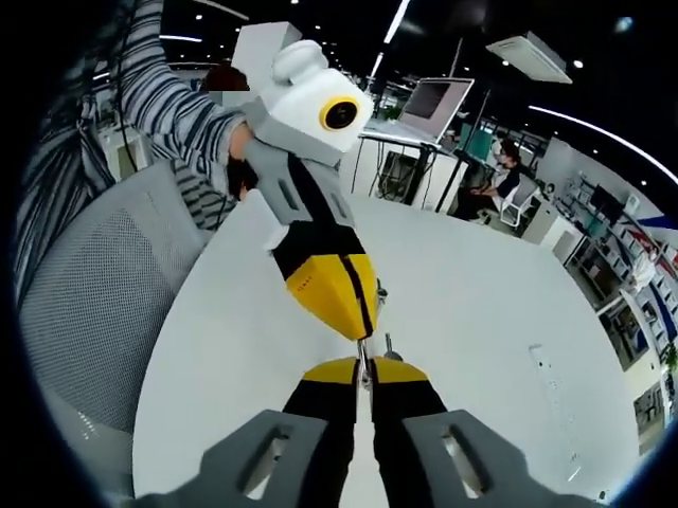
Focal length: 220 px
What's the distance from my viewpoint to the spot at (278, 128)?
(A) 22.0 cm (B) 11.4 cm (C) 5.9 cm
B
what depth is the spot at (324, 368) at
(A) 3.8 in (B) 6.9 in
A
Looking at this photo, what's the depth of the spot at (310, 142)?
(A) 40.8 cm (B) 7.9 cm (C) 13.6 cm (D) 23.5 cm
C
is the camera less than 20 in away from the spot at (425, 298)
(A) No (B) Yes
B
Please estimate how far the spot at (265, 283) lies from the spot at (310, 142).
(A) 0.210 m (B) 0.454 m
A
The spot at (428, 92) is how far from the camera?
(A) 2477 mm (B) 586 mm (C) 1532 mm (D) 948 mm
B
